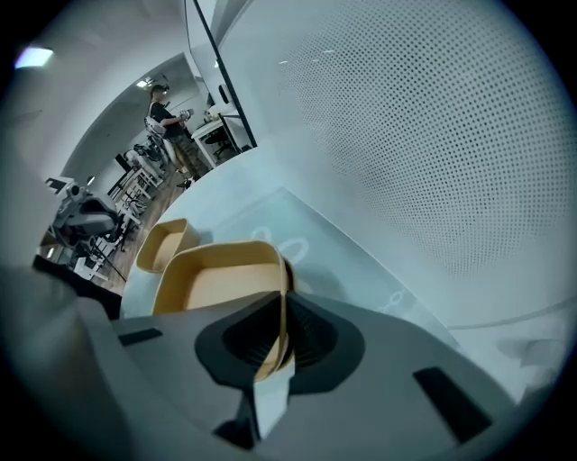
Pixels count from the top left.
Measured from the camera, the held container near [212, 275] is 15.5 cm away.
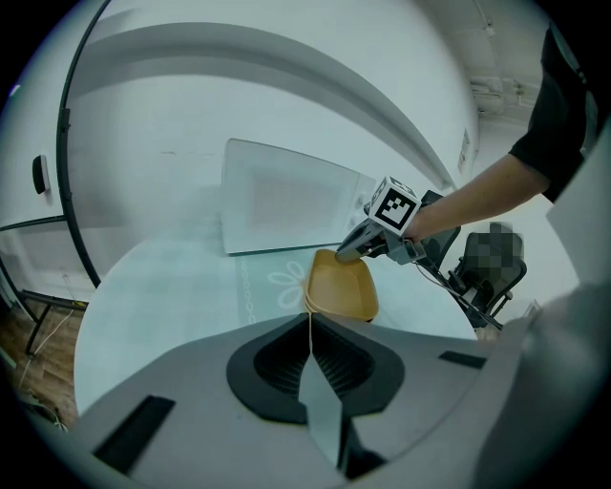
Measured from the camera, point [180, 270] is 24.1 cm away.
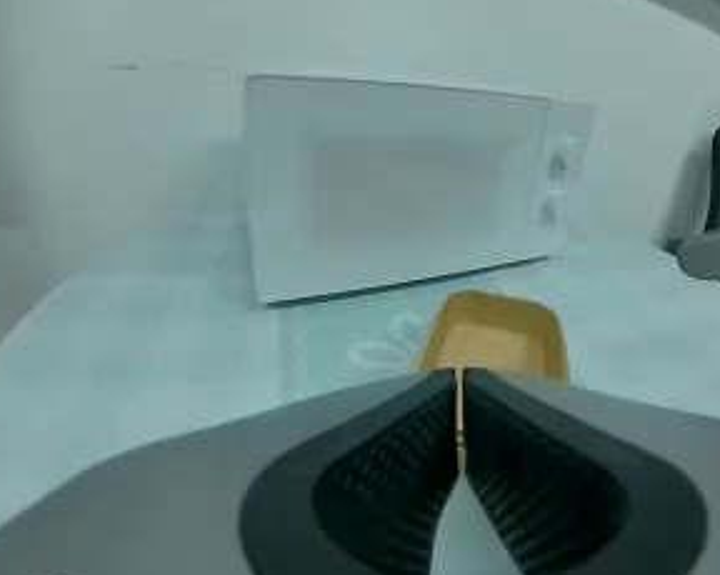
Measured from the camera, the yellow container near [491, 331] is 39.7 cm away.
